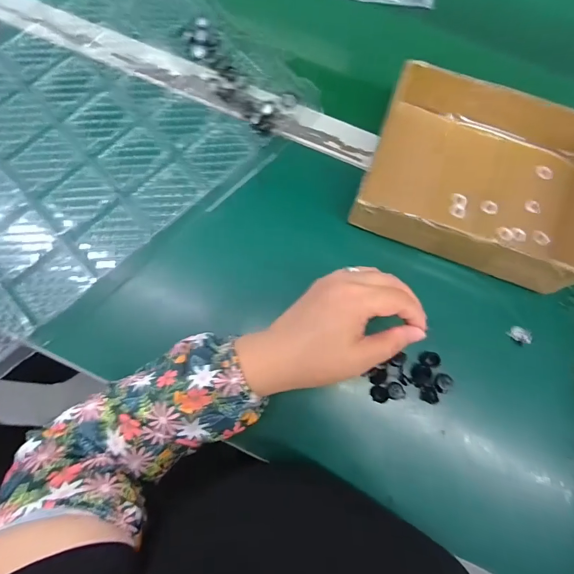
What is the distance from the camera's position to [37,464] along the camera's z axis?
0.255 m

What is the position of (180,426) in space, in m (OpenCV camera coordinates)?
(-0.075, 0.098, 0.267)

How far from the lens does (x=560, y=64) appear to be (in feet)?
1.756

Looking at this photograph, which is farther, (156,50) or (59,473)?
(156,50)

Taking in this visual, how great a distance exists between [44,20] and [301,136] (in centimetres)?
33.3

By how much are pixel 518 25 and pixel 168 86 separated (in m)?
0.547

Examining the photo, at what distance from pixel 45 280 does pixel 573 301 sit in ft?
1.676

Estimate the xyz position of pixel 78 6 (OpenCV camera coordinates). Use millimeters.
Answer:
(-242, -326, 441)

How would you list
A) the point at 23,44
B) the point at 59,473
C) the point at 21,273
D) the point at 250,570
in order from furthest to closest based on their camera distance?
the point at 23,44 → the point at 21,273 → the point at 250,570 → the point at 59,473

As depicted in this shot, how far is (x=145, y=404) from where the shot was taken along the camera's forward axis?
270 millimetres

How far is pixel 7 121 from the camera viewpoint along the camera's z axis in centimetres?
41.4

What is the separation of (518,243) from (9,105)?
554mm

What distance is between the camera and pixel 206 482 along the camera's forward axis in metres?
0.332

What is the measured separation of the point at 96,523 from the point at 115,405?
0.083m

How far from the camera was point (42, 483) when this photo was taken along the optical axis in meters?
0.234

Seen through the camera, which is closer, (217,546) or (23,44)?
(217,546)

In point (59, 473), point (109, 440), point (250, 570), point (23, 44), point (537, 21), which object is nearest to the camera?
point (59, 473)

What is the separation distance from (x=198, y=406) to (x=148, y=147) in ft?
0.926

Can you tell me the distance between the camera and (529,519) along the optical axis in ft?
1.192

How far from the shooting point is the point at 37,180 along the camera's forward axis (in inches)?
15.47

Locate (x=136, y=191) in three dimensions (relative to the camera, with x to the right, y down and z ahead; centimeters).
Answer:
(-15.6, -9.9, 39.4)

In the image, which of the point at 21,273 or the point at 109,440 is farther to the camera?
the point at 21,273

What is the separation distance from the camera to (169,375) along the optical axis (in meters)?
0.277
